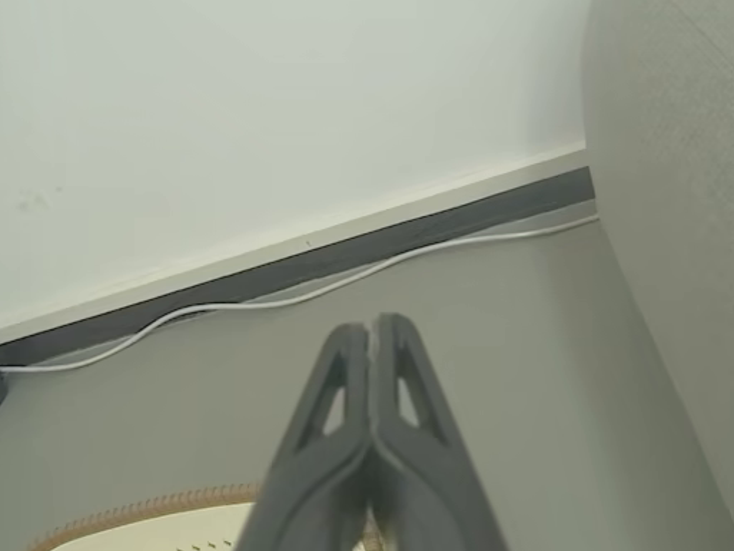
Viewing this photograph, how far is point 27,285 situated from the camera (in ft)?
2.68

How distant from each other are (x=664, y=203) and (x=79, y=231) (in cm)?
61.9

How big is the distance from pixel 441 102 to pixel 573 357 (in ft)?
0.87

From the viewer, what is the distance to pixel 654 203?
36.5 centimetres

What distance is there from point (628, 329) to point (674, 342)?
0.22 m

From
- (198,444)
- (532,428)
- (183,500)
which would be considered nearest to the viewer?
(183,500)

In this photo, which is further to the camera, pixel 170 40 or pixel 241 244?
pixel 241 244

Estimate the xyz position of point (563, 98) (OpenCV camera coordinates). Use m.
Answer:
(0.188, -0.172, 0.673)

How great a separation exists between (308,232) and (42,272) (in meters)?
0.31

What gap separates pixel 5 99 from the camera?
25.21 inches

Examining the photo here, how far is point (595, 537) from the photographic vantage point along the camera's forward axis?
1.648 ft

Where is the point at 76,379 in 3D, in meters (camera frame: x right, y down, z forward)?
(-0.345, 0.123, 0.838)

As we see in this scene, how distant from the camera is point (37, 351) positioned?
2.866 feet

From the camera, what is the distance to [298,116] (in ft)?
2.21

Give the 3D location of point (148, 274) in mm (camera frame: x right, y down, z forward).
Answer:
(-255, -2, 813)

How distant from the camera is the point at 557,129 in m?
0.70

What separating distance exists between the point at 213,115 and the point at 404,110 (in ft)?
0.60

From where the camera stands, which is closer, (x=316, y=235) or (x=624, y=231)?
(x=624, y=231)

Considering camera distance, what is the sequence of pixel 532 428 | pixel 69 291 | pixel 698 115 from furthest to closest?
pixel 69 291, pixel 532 428, pixel 698 115

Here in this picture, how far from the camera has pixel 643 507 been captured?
1.652 feet

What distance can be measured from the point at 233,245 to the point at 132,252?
0.12 metres

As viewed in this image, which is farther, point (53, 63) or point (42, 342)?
point (42, 342)

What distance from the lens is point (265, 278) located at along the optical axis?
2.662 ft
